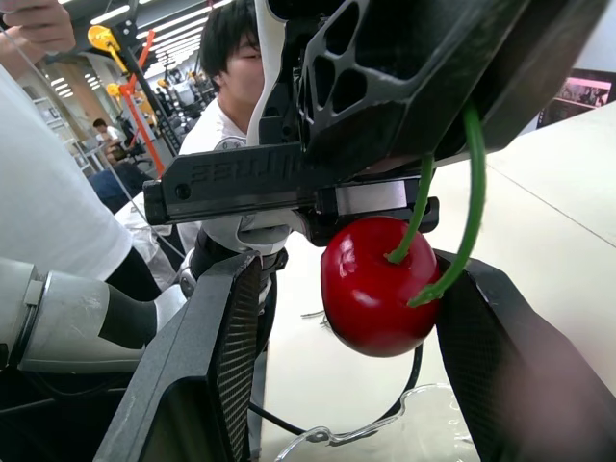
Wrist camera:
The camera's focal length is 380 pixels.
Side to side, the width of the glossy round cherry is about 0.022 m.
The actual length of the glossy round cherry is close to 0.031 m.
